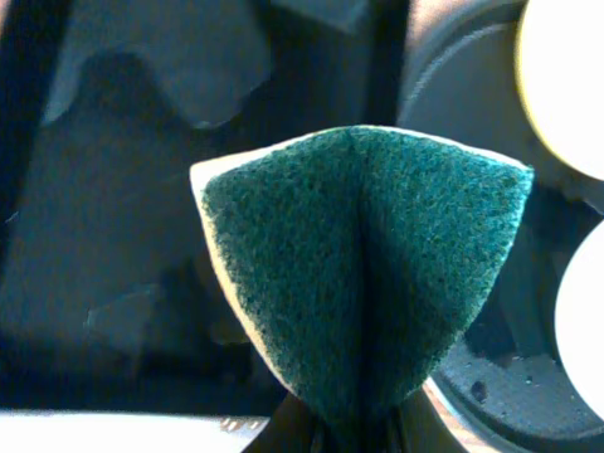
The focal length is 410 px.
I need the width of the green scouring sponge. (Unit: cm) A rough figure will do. 5 cm
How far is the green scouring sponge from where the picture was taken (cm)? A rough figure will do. 8 cm
